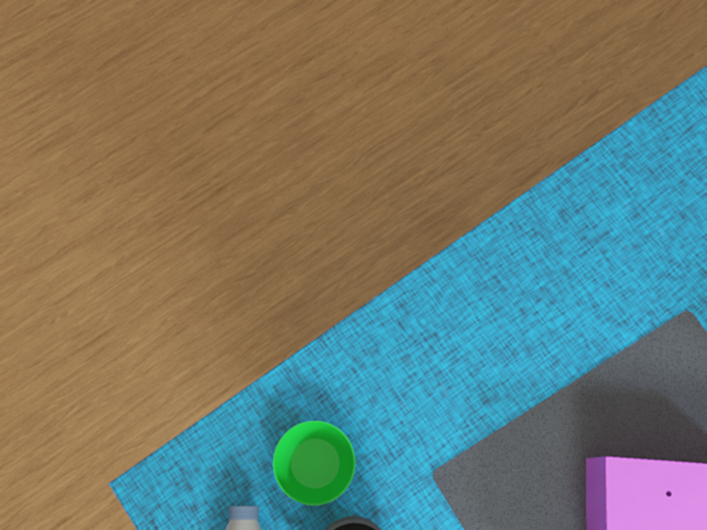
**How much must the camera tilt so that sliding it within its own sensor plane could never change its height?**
15°.

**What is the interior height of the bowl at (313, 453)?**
2.8 cm.

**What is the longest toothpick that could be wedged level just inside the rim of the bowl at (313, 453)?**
8.2 cm.

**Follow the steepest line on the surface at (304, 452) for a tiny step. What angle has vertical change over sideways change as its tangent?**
0°.

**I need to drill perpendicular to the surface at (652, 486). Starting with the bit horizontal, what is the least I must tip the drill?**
90°.

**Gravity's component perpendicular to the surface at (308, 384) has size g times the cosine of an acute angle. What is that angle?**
0°.

